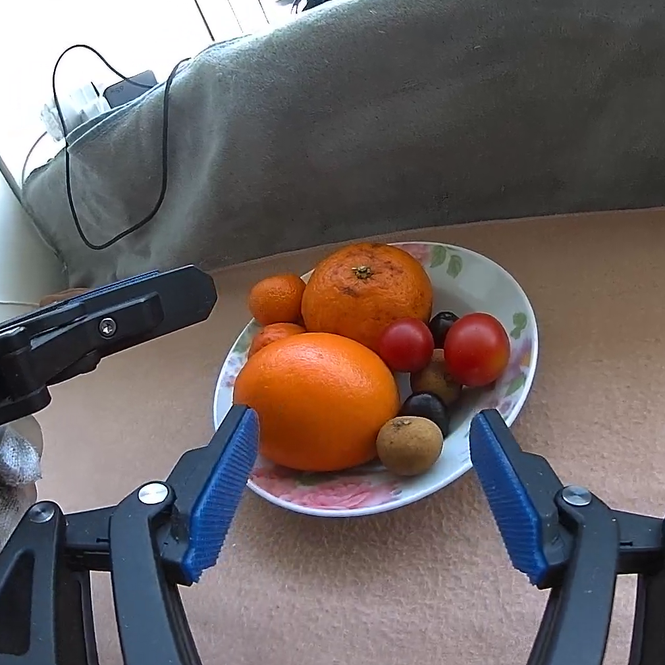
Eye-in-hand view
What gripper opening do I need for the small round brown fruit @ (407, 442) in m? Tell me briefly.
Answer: About 0.026 metres across.
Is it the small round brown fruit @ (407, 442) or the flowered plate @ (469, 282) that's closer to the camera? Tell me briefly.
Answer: The small round brown fruit, by the look of it.
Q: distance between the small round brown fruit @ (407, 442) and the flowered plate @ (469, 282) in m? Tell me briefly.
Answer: approx 0.114 metres
